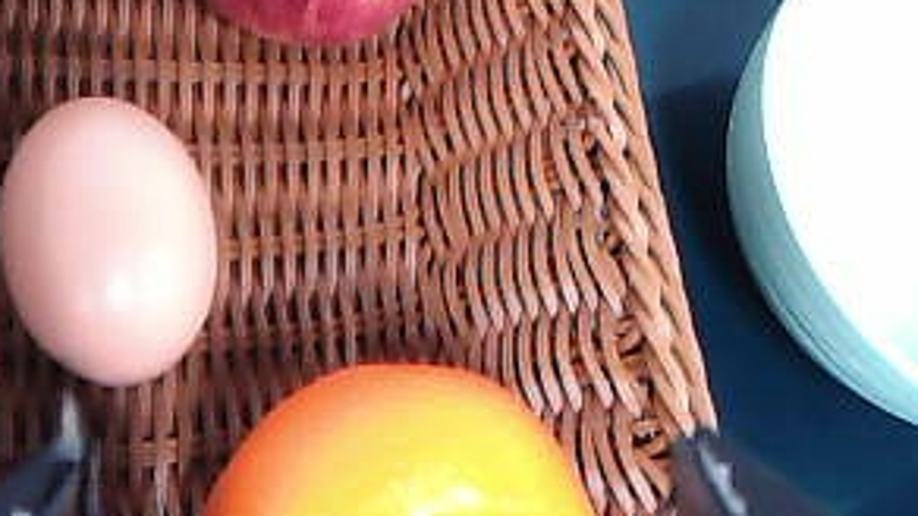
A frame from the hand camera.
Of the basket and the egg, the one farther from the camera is the basket.
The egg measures 4.2 cm across.
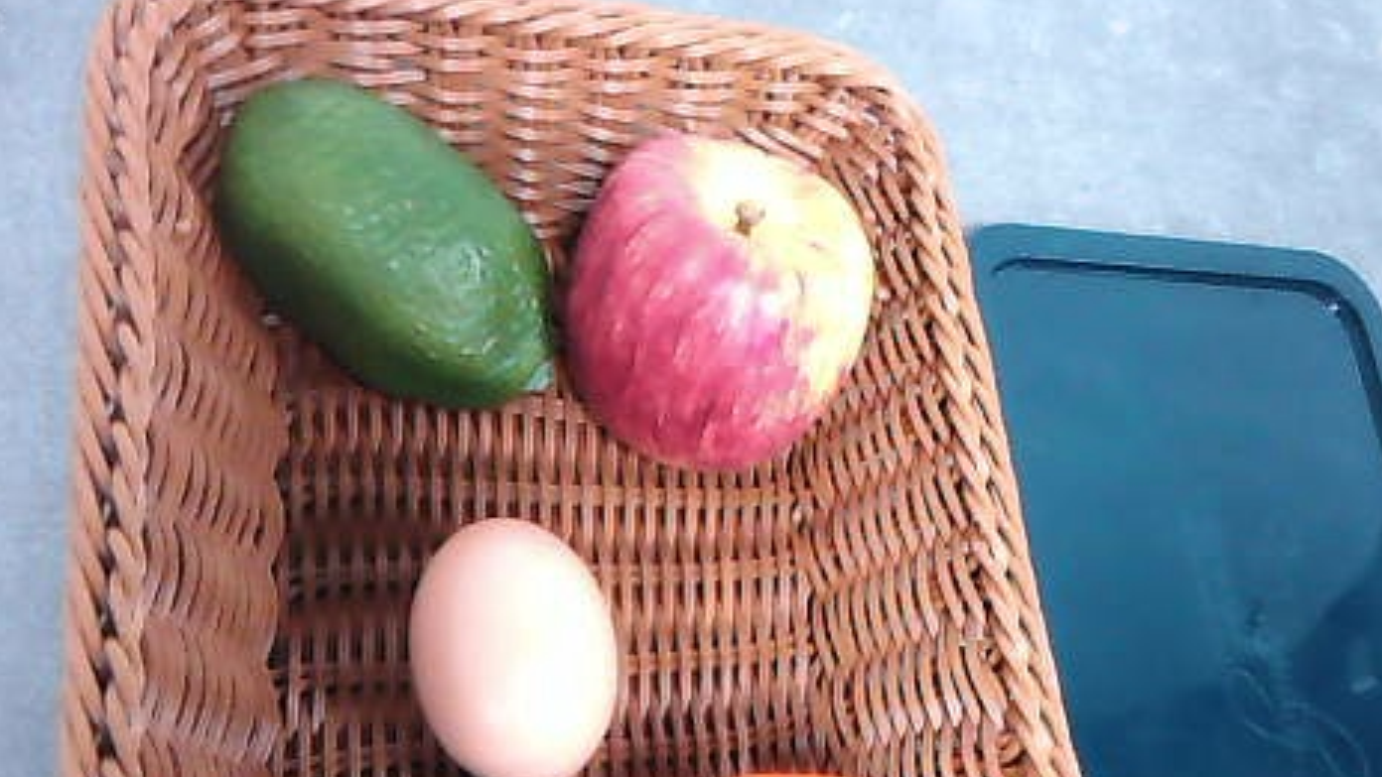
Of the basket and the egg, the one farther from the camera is the basket.
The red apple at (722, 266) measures 6.7 cm across.
